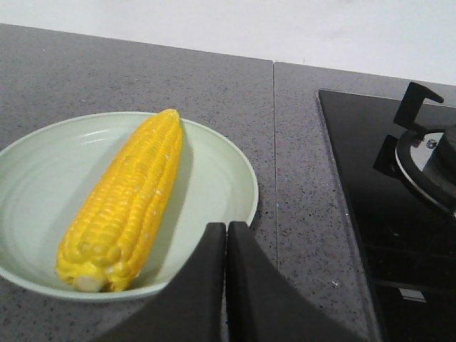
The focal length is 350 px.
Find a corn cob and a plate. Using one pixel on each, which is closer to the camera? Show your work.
Corn cob: at (105, 246), depth ≈ 19.4 cm
Plate: at (51, 169), depth ≈ 28.6 cm
Depths: 19.4 < 28.6
Closer to the camera: corn cob
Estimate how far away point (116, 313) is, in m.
0.202
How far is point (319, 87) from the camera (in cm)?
50.7
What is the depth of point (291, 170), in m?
0.335
